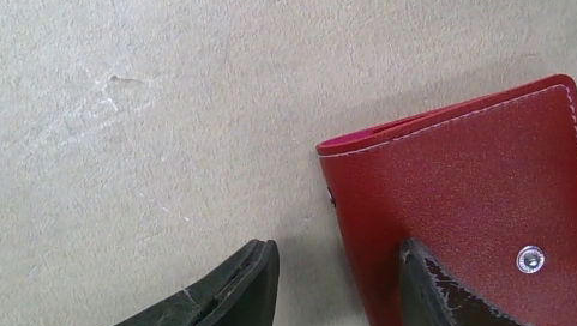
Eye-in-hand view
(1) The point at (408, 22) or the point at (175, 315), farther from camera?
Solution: The point at (408, 22).
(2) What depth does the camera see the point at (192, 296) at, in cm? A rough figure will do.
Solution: 10 cm.
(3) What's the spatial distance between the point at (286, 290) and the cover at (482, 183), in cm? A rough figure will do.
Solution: 7 cm.
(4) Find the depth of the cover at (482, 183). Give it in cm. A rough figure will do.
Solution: 14 cm.
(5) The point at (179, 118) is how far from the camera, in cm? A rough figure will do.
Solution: 16 cm.
